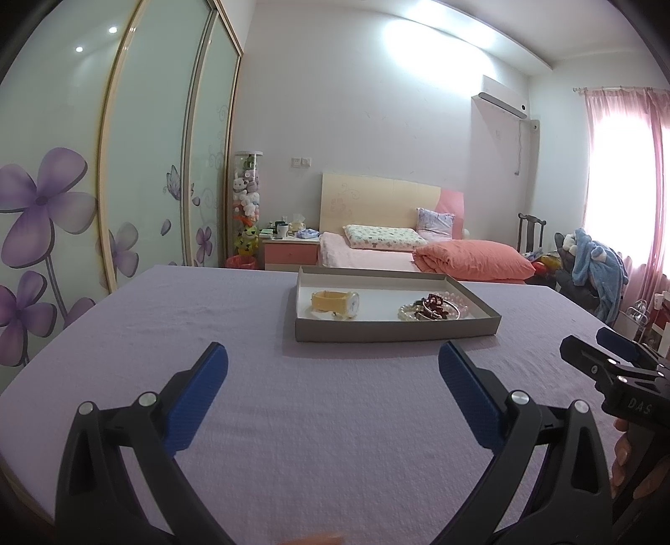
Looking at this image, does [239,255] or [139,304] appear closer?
[139,304]

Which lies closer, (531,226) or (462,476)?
(462,476)

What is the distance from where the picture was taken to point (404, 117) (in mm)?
2105

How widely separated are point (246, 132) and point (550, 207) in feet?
10.983

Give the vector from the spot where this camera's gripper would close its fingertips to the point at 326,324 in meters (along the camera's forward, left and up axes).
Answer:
(0.187, 0.009, -0.028)

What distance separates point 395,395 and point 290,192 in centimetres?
222.1

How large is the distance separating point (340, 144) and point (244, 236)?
1189mm

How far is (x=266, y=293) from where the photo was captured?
45.4 centimetres

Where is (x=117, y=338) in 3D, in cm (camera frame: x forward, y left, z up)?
(25.8, 30.5, -9.1)

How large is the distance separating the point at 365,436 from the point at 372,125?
247.2 centimetres

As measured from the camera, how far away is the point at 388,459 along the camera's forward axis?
17.0 centimetres

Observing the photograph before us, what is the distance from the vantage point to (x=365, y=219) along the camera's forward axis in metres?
2.328

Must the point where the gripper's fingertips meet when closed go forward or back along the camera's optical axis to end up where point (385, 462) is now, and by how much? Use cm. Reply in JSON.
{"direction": "forward", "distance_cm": 3.6}

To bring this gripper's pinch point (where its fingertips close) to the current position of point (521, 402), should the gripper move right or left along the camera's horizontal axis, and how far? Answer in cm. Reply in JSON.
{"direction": "right", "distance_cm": 5.7}

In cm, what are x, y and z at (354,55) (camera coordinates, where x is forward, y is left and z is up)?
(183.2, -20.1, 212.0)

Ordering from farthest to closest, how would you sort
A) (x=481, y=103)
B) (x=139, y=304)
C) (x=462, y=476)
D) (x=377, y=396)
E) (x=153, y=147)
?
(x=481, y=103) > (x=153, y=147) > (x=139, y=304) > (x=377, y=396) > (x=462, y=476)

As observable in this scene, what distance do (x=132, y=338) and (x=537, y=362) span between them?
0.593 meters

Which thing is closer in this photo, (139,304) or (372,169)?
(139,304)

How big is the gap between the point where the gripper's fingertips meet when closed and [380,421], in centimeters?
13.8

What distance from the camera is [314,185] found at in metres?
2.243

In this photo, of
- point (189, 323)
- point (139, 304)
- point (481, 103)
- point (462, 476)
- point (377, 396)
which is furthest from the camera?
point (481, 103)

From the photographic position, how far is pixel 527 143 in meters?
2.278

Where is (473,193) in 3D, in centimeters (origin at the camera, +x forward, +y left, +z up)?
(243.0, -152.9, 87.3)

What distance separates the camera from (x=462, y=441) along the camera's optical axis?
0.181 m

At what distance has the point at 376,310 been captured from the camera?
0.429 meters

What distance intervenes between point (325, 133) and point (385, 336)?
2227 millimetres

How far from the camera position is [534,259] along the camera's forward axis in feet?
6.575
